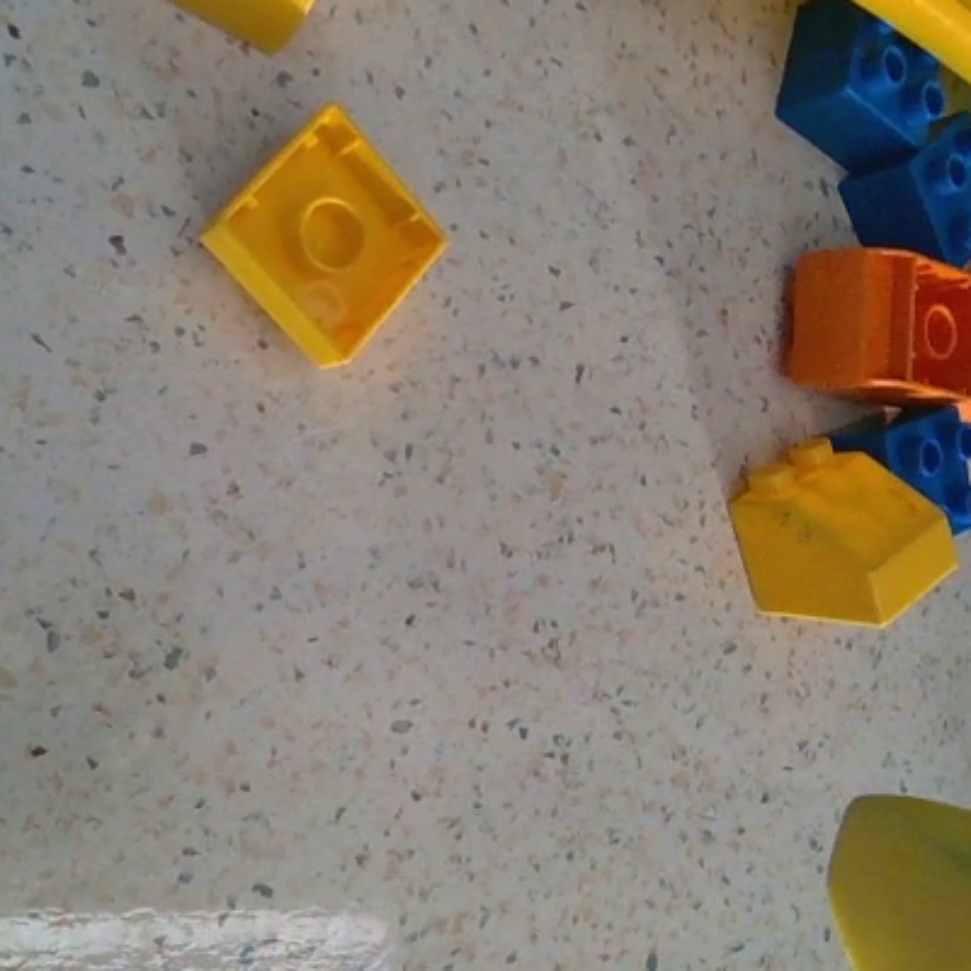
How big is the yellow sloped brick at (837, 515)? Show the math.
Real size ≈ 4.6 cm
Endpoints: (816, 438), (869, 625)
Apparent size = √((869 - 816)² + (625 - 438)²) = 194 px
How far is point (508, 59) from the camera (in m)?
0.19
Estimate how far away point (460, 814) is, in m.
0.18
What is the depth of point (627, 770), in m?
0.21
